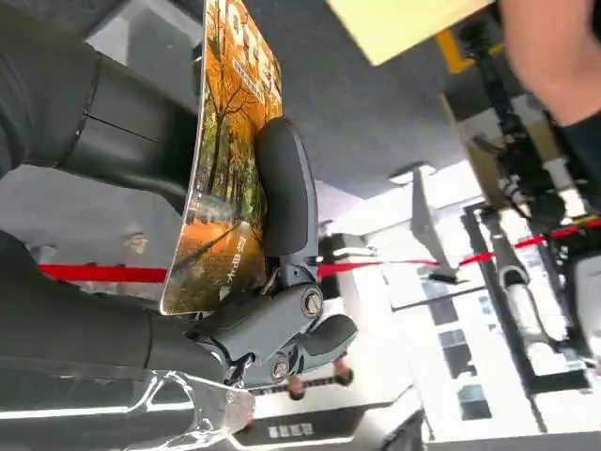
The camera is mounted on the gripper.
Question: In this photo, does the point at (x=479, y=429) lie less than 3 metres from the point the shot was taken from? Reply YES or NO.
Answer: NO.

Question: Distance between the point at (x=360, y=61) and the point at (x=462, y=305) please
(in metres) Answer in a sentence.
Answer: The segment joining the point at (x=360, y=61) and the point at (x=462, y=305) has a length of 4.28 metres.

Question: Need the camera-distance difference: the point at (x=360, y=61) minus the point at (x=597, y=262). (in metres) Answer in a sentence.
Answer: Relative to the camera, the point at (x=360, y=61) is deeper than the point at (x=597, y=262) by 0.34 metres.

